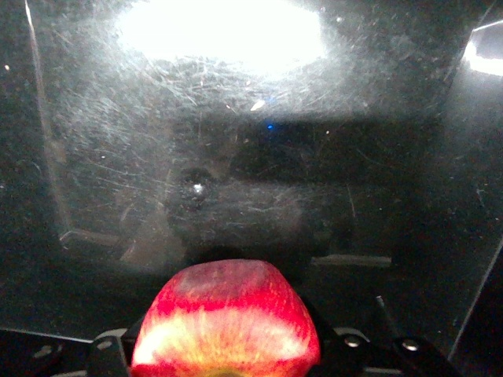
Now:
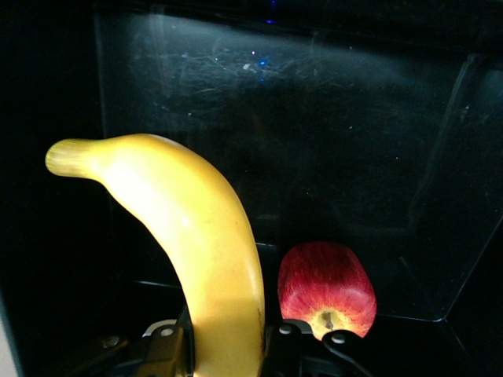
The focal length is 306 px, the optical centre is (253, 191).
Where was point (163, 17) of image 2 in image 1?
out of view
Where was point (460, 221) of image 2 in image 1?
[440, 236]
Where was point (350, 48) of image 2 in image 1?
out of view
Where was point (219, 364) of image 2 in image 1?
out of view
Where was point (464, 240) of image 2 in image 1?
[450, 268]
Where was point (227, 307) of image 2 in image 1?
out of view
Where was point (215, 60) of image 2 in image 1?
out of view
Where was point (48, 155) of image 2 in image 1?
out of view
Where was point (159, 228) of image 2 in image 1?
out of view
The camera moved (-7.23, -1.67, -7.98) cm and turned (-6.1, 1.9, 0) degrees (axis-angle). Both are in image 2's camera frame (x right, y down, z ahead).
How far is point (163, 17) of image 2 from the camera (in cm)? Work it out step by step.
In image 1: out of view, so can't triangulate
Estimated depth ≈ 18.2 cm
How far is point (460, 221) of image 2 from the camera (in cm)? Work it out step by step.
In image 1: (440, 236)
Lens distortion: small
Corrected for the turn = (440, 236) rotated by (6.1, -1.9, 0) degrees = (425, 203)
Shift in x = 425 - 460 = -35 px
Pixels from centre = 425 - 253 = 172 px
Depth = (focal length · move right - pixels from centre · move ahead) / shift = (306 · (-7.23) - 172 · (-7.98)) / (-35) = (-2212.38 - (-1372.56)) / (-35) = -839.82 / (-35) = 24.0 cm
